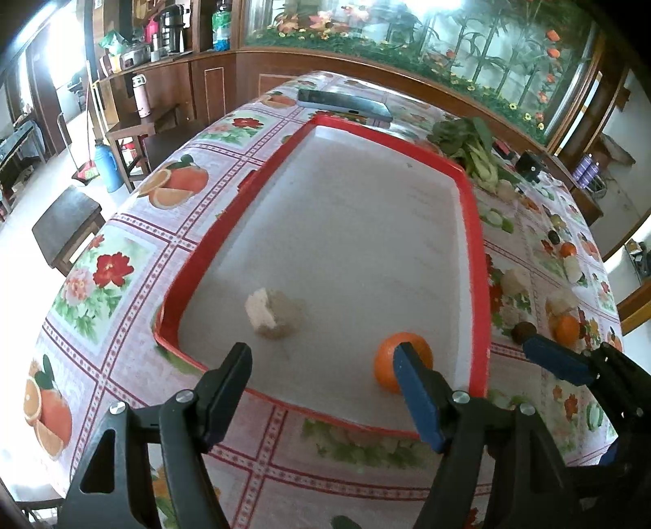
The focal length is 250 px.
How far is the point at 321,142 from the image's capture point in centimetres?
26.8

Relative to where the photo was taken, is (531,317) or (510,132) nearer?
(531,317)

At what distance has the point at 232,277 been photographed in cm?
16.4

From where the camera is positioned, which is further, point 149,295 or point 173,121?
point 173,121

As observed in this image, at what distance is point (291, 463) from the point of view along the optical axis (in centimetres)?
11.4

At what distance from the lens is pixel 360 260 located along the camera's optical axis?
18.9 cm

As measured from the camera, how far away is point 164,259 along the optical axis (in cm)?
16.1

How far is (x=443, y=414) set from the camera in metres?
0.07

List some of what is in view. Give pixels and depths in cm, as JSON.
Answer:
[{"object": "dark round fruit", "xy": [524, 332], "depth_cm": 16.7}, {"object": "red tray", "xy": [474, 228], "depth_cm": 20.4}, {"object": "pale cut chunk", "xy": [274, 312], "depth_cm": 13.4}, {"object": "flowered tablecloth", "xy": [122, 252], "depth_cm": 15.4}]

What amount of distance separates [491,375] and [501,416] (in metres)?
0.12

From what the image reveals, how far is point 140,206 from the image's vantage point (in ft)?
0.58

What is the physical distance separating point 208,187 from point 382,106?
0.35 meters

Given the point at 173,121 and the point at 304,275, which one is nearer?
the point at 304,275

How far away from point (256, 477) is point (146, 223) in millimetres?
205

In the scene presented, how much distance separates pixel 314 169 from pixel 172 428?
245mm

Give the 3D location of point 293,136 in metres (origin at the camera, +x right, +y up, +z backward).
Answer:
(-0.029, 0.147, -0.224)

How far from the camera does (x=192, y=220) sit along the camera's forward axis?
18.2 cm

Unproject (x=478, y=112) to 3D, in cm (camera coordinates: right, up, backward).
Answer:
(75.8, 81.2, -82.8)
